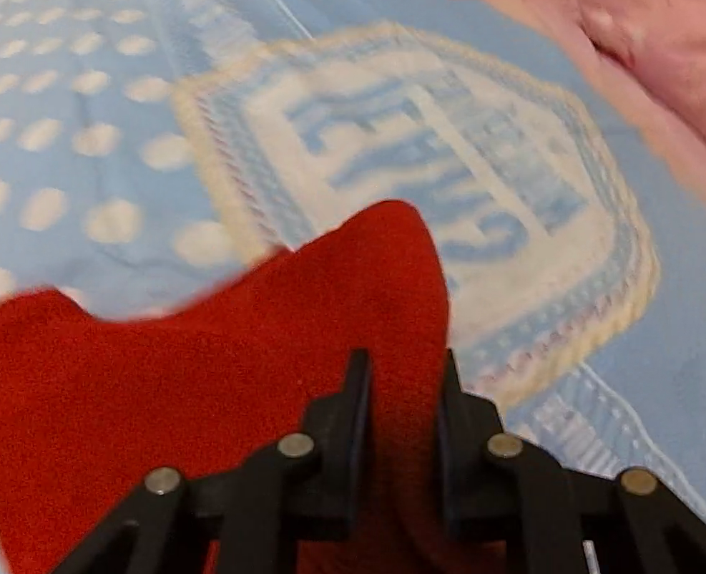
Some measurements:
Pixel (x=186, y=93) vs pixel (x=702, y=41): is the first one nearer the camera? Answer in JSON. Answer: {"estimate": true}
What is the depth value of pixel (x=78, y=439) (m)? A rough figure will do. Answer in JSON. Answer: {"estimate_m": 0.15}
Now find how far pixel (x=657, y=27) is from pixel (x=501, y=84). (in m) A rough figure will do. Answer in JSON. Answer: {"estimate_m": 0.24}
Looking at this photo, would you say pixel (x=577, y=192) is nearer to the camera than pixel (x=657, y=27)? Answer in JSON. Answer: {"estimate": true}
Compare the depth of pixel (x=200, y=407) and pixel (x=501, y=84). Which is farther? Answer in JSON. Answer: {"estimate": "pixel (x=501, y=84)"}
